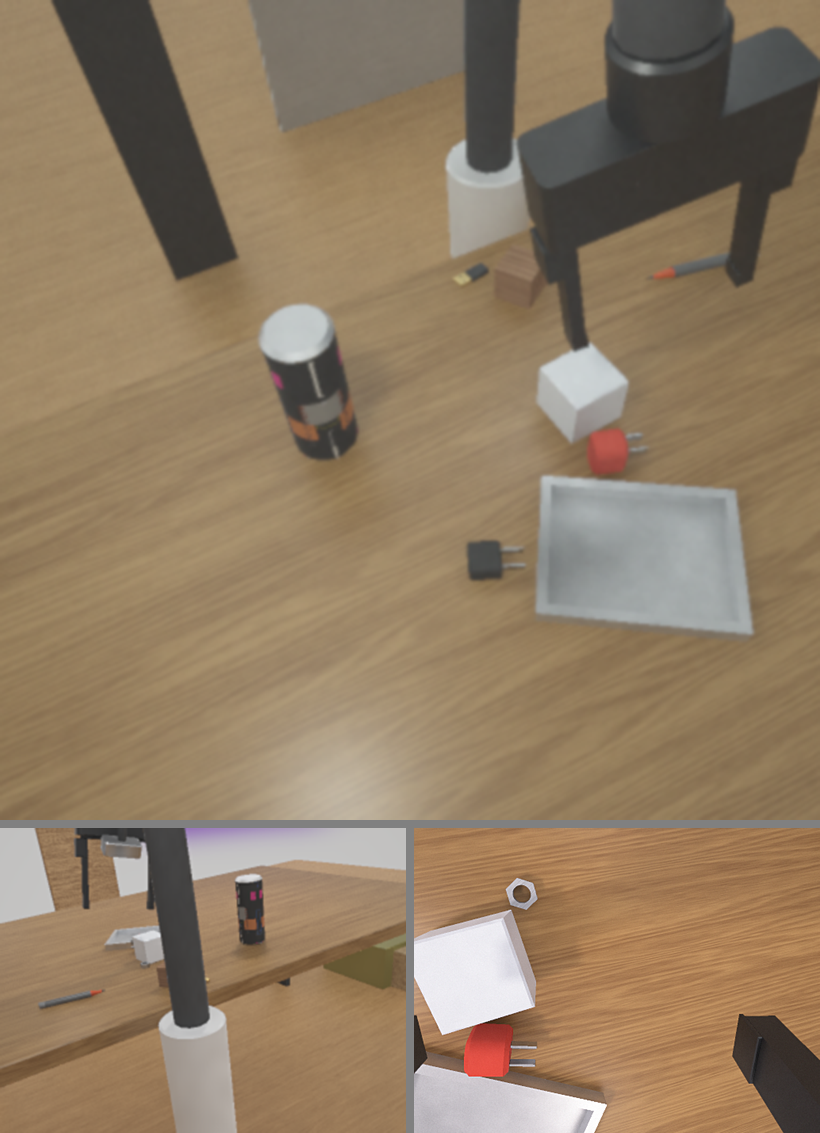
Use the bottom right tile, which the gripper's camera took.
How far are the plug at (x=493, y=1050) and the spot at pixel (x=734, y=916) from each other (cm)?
About 18.6cm.
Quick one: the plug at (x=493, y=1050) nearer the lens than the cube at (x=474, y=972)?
no
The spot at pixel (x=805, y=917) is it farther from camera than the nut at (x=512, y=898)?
yes
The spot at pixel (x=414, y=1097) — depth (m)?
Looks like 0.216m.
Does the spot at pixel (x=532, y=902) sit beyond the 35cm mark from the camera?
no
